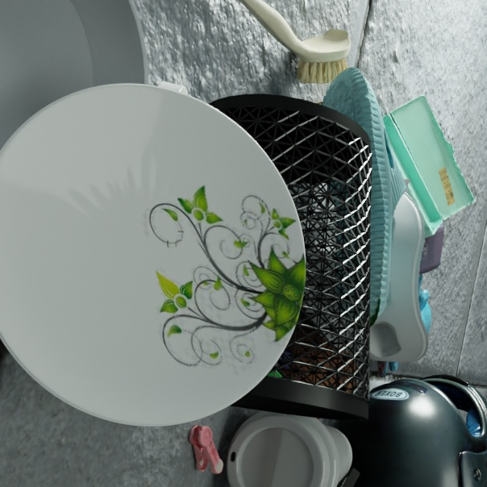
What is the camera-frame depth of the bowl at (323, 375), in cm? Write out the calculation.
Edges: (294, 334), (365, 416)
Actual size parallel to the image plane: about 14.6 cm
Size in the image = sqrt((365 - 294)^2 + (416 - 334)^2) = 108 px
Focal length: about 740 px
Distance from the camera = focal length * actual size / size in the image = 740 * 14.6 / 108 = 100.0 cm
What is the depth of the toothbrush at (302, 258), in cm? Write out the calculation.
Edges: (298, 222), (285, 364)
Actual size parallel to the image plane: about 17.5 cm
Size in the image = sqrt((298 - 285)^2 + (364 - 222)^2) = 143 px
Distance from the camera = focal length * actual size / size in the image = 740 * 17.5 / 143 = 90.6 cm
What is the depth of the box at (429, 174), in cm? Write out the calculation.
Edges: (404, 104), (450, 216)
Actual size parallel to the image plane: about 18.3 cm
Size in the image = sqrt((450 - 404)^2 + (216 - 104)^2) = 121 px
Distance from the camera = focal length * actual size / size in the image = 740 * 18.3 / 121 = 111.9 cm
